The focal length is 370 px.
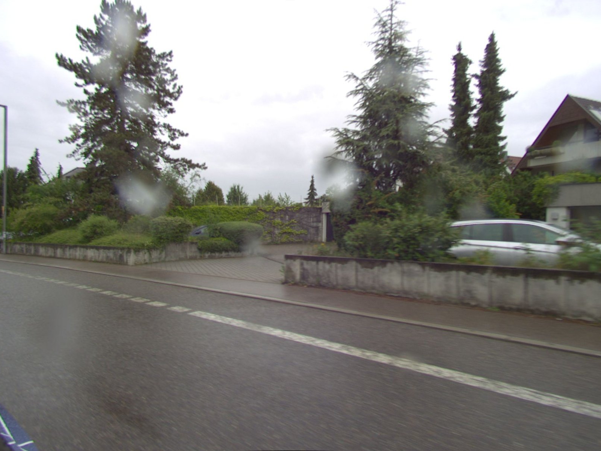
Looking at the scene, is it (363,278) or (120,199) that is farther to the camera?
(120,199)

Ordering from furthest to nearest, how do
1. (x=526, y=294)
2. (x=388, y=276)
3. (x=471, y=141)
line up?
(x=471, y=141)
(x=388, y=276)
(x=526, y=294)

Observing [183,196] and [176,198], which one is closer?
[176,198]

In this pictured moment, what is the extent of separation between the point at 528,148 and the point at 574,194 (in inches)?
649

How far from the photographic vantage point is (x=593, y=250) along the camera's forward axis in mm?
5546

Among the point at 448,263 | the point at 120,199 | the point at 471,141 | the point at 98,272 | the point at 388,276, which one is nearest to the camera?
the point at 448,263

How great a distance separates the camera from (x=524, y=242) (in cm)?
705

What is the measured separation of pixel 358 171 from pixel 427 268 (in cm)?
946

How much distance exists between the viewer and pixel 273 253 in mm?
20285

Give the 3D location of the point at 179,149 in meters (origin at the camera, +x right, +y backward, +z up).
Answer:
(-6.70, -20.61, 4.10)

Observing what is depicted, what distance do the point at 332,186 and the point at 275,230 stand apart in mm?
45568

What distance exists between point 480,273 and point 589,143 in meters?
25.4

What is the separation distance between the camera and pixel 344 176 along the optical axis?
16459mm

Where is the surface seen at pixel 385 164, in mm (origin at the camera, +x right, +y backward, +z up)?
(3347, -14945, 2371)

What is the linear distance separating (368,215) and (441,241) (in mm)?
7449

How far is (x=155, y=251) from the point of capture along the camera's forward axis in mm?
14082

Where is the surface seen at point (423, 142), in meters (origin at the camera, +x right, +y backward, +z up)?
(5.23, -16.03, 3.41)

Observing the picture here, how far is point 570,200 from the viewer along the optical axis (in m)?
14.1

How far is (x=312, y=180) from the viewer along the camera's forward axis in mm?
58817

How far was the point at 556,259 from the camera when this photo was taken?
624 cm

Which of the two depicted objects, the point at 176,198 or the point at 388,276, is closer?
the point at 388,276

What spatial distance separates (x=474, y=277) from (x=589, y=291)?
1479 millimetres

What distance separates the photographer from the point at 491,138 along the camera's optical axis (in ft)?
79.3
